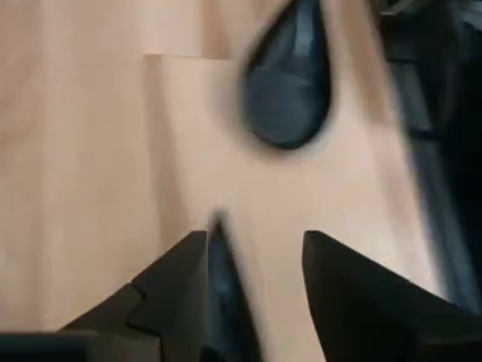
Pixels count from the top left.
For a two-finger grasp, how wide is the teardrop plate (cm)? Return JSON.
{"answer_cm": 4.1}
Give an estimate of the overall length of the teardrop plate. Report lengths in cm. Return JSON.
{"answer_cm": 7.4}
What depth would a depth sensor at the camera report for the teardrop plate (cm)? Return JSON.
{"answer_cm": 20.2}
